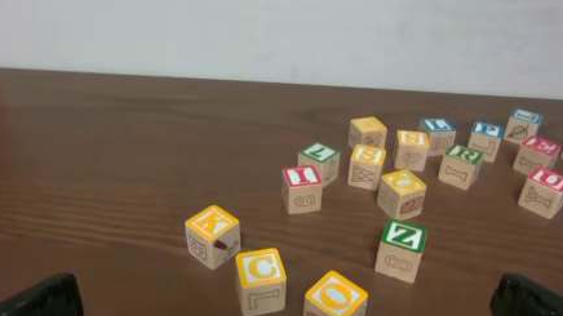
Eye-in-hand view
Work out how far the spot at (211, 48) is from the camera's viewpoint.
60.7 centimeters

Which of the spot at (136, 168) and the spot at (45, 102) is at the greater distance from the camera?
The spot at (45, 102)

Pick the nearer of the spot at (464, 92) and the spot at (162, 133).
The spot at (162, 133)

What's the distance to the spot at (524, 168) from the camera position?
42.5 centimeters

How far from the camera would you say the spot at (217, 9) is?
57.6 centimeters

how far is the spot at (136, 168) from the spot at (211, 48) in real life
25.2 centimeters

